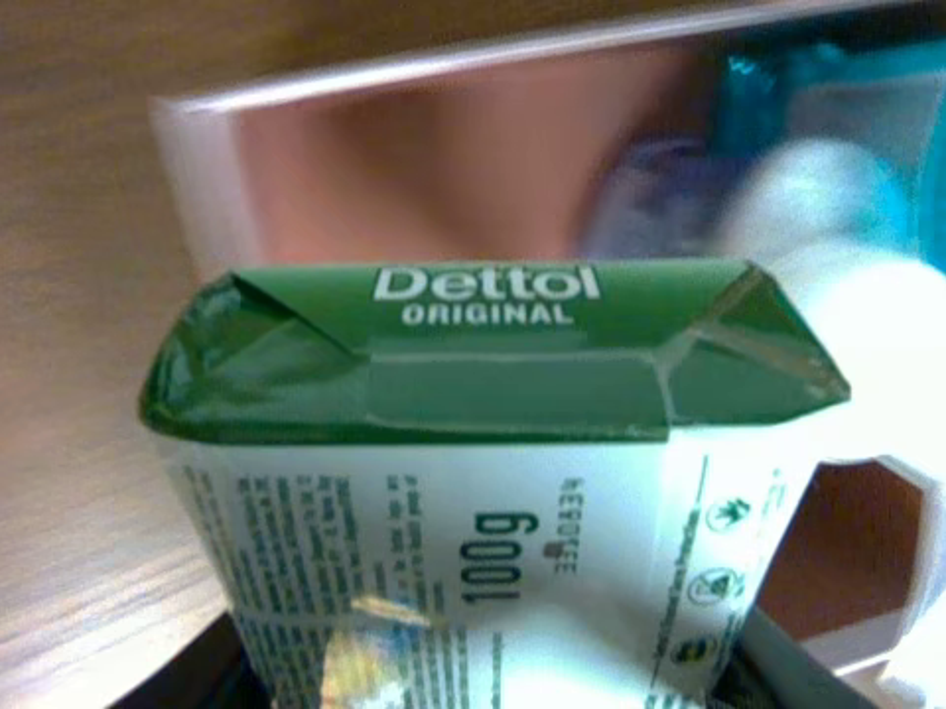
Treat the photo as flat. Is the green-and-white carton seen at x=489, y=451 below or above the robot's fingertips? above
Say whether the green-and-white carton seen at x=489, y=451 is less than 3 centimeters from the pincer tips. no
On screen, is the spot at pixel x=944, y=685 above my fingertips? no
